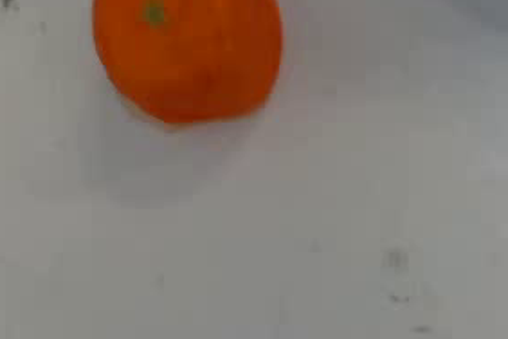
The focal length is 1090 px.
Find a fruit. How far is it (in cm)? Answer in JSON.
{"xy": [188, 24], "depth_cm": 34.4}
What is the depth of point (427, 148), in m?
0.38
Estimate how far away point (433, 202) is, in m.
0.38
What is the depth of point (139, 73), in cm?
35.0
